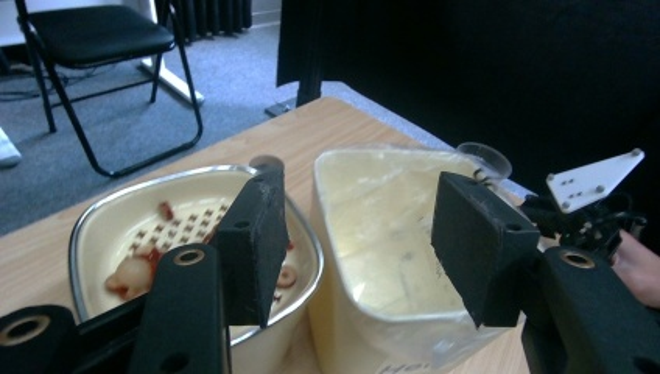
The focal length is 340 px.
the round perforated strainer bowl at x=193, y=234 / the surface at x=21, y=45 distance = 199 cm
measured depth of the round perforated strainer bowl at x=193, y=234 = 25 cm
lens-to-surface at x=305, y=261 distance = 24 cm
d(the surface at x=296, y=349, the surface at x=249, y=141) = 32 cm
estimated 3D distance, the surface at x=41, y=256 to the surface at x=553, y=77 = 130 cm
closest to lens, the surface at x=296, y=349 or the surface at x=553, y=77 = the surface at x=296, y=349
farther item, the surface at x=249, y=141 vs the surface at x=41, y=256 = the surface at x=249, y=141
